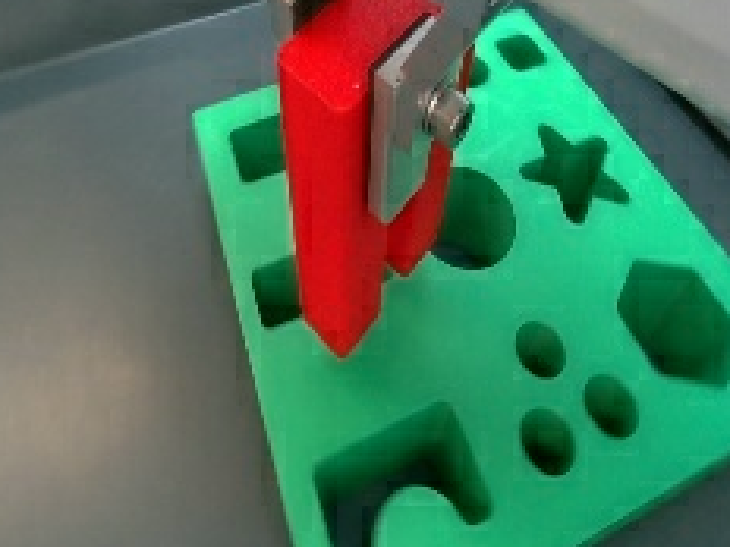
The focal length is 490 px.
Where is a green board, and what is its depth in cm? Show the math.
Location: (561, 363)
Endpoints: (260, 392), (720, 250)
Size in pixels = √((720 − 260)² + (392 − 250)²) = 481 px
Real size ≈ 22.5 cm
Depth = focal length × real size / size in pixels = 490 × 22.5 / 481 = 22.9 cm
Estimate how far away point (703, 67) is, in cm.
6.1
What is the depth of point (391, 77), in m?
0.11
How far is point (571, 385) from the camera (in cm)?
20.5
